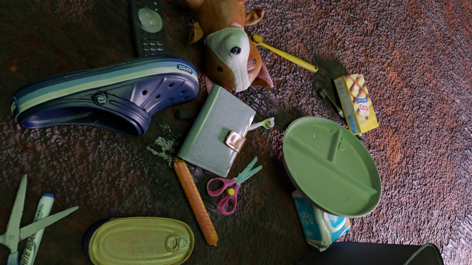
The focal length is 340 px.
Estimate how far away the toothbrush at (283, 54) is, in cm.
71.3
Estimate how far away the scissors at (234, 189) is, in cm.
60.7
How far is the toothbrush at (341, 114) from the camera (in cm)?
79.9
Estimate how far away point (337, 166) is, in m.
0.665
